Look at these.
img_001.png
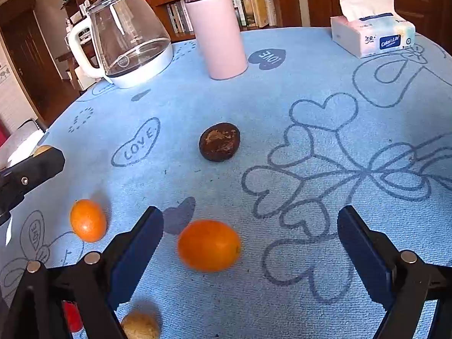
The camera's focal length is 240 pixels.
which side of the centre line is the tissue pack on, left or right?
right
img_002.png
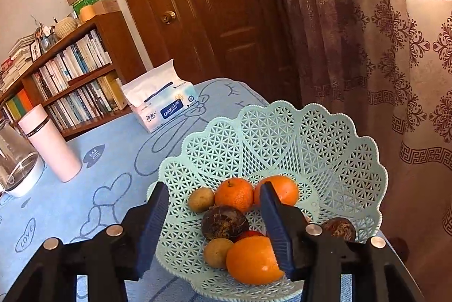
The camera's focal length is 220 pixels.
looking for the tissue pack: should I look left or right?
left
